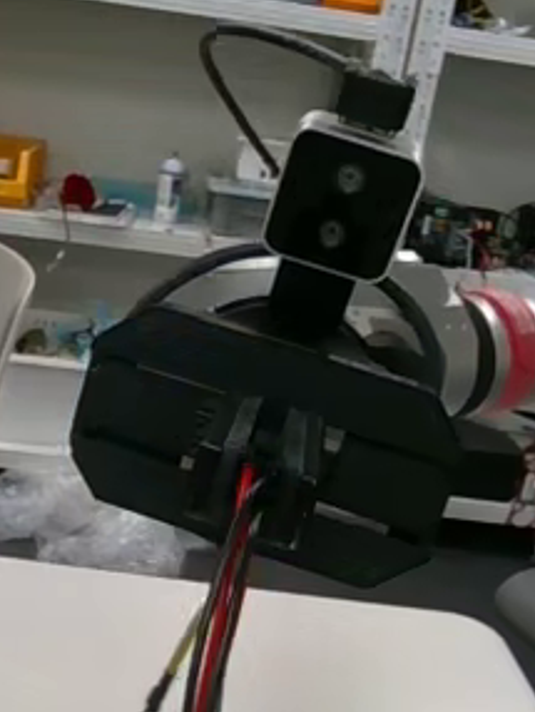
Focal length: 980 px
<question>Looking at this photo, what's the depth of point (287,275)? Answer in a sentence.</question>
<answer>The depth is 34 cm.</answer>
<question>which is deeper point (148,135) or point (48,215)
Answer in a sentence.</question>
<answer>The farther one is point (148,135).</answer>
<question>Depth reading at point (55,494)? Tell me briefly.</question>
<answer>265 cm.</answer>
